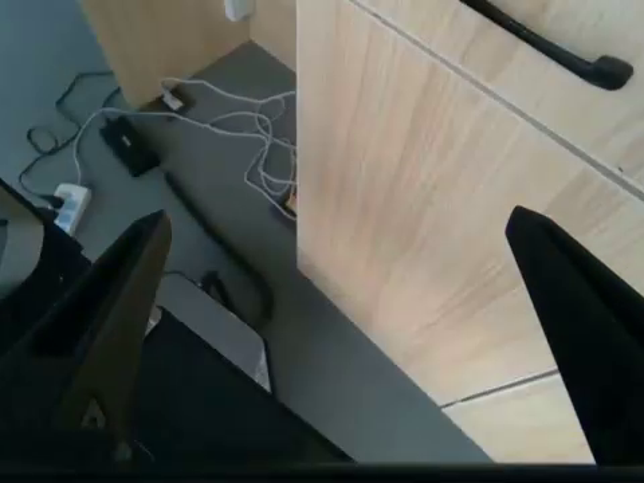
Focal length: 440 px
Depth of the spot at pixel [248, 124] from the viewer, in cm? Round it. About 128 cm
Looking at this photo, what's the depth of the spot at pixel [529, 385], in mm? About 701 mm
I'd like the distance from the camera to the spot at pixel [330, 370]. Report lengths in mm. About 1034 mm
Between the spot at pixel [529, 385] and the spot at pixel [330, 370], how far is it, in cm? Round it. About 46 cm
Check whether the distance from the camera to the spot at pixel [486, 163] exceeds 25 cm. Yes
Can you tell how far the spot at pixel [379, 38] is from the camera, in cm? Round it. About 41 cm
